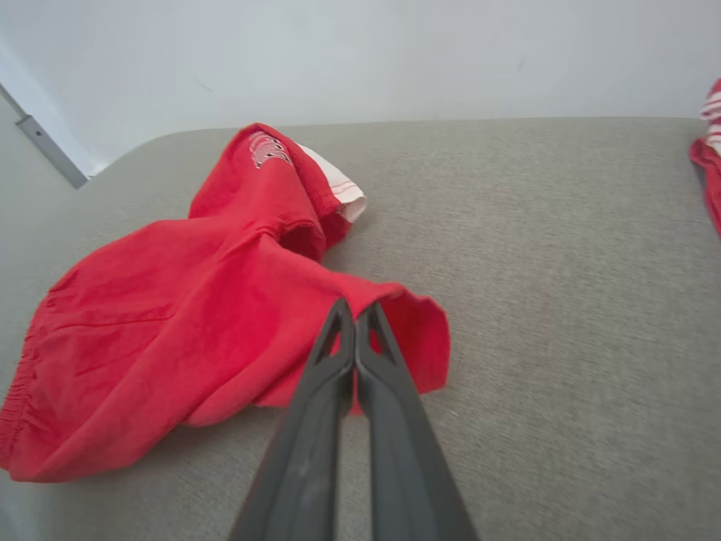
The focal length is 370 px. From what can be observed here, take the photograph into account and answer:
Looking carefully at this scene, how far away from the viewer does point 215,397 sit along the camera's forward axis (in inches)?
6.60

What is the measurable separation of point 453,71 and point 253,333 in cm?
45.1

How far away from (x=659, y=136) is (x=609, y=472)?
261 mm

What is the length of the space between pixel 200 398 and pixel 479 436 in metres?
0.130

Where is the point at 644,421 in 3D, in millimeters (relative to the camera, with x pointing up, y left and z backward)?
(-65, -121, -151)

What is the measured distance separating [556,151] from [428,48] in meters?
0.270

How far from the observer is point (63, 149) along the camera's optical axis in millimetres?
961

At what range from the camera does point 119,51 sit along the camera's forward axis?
0.689 m

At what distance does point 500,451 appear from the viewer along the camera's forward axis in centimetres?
16.0

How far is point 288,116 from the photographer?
63.3 centimetres

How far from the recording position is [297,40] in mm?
528

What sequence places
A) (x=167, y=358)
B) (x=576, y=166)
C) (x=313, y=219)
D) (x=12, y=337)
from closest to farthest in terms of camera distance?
(x=167, y=358) → (x=313, y=219) → (x=576, y=166) → (x=12, y=337)

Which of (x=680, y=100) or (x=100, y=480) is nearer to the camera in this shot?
(x=100, y=480)

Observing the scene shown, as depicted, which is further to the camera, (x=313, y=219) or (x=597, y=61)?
(x=597, y=61)

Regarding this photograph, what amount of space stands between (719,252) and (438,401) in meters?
0.174

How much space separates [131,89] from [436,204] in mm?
789

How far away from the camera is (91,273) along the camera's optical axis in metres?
0.243

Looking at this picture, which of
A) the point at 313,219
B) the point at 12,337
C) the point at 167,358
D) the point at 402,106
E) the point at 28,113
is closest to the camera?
the point at 167,358

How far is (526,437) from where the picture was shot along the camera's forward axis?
16.0 cm

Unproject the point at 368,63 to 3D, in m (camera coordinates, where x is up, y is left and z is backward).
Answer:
(0.290, -0.011, -0.510)

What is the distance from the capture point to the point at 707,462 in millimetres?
136

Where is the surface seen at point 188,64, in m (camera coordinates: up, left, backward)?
(0.365, 0.305, -0.643)

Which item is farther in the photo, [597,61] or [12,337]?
[597,61]
